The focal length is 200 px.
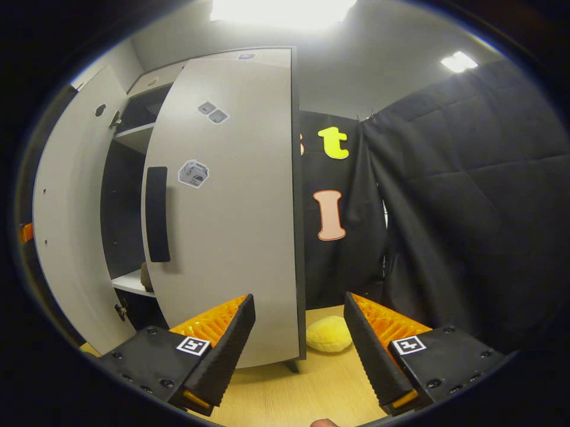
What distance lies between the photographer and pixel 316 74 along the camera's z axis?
1.081 m

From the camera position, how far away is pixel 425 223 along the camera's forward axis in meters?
0.693

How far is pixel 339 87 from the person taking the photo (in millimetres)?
1077

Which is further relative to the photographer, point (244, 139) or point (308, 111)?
point (308, 111)

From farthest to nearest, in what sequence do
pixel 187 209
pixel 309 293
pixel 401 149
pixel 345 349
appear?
pixel 309 293, pixel 401 149, pixel 345 349, pixel 187 209

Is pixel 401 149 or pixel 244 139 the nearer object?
pixel 244 139

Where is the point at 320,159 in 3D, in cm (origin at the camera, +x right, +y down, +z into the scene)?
(21.2, -37.0, 109.3)

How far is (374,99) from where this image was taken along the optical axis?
1.050m

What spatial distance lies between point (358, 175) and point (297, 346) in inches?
41.83

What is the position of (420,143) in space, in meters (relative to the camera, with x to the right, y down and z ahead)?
(0.640, -0.390, 0.683)

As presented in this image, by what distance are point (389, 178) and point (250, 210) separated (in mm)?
934

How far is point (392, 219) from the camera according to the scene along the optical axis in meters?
0.933

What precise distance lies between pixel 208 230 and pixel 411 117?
107.1 cm

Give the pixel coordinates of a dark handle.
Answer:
(157, 222)

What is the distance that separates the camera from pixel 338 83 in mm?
1070

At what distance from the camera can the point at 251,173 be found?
292mm

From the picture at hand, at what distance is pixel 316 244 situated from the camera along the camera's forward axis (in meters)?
1.036

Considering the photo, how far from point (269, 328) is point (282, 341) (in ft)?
0.212
